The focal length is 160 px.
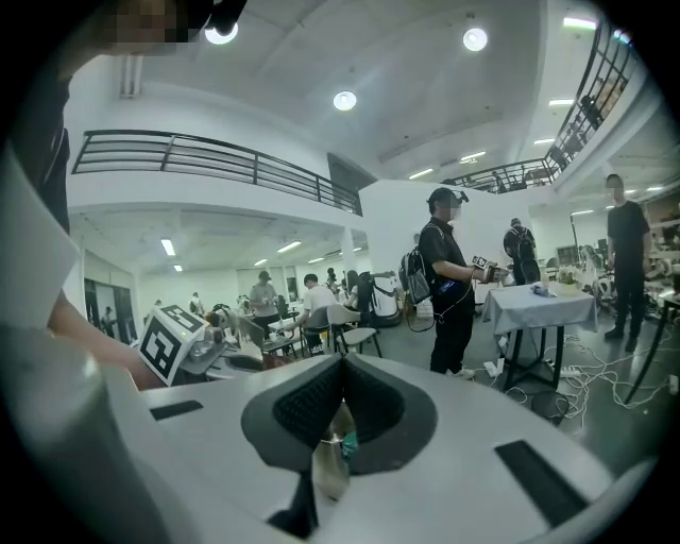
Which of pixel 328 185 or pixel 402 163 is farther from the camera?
pixel 402 163

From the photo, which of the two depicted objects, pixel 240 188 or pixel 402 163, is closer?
pixel 240 188

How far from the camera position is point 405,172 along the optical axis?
7.59 metres

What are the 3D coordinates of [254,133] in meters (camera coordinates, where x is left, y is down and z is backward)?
(2.058, -3.309, -2.789)

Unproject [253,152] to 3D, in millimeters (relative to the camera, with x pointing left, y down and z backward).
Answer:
(1857, -2548, -2653)

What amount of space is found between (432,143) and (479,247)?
589.4 centimetres

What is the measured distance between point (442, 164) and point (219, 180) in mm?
9734

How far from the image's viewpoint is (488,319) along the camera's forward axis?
136.0 centimetres

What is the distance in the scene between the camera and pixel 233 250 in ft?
15.42

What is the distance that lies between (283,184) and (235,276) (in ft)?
17.13

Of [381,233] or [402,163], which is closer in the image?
[381,233]

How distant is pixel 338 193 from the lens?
4655mm

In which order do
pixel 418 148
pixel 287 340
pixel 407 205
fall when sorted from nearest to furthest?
pixel 287 340 < pixel 407 205 < pixel 418 148

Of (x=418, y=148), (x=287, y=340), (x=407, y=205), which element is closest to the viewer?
(x=287, y=340)

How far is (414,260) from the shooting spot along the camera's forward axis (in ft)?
3.98

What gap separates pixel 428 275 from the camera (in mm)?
1116

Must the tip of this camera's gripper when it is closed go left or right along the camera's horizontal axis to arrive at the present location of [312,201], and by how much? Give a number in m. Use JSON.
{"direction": "left", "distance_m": 0.656}

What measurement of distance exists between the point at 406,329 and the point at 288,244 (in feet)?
14.51

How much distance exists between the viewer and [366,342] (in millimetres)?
2767

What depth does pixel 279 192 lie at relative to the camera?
9.500ft

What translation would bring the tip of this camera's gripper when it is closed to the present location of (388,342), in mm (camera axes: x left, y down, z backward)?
(-820, 1157, -2515)

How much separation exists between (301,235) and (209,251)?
3031 millimetres

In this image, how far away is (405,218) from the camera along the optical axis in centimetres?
404.6

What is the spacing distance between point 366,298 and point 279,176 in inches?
128.14

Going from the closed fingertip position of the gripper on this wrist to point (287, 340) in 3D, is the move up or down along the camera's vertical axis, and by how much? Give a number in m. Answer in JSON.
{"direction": "down", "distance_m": 0.934}

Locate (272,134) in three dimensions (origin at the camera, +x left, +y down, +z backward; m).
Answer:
(1.759, -3.540, -3.138)

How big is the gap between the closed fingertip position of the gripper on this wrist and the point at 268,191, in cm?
338.3
